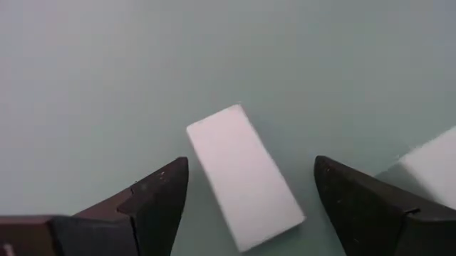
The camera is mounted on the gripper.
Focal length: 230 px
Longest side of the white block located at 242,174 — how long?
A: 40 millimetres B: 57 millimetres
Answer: B
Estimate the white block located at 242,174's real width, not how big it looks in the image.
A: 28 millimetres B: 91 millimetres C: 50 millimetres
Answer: A
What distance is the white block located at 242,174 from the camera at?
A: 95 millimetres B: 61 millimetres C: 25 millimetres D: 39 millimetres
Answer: A
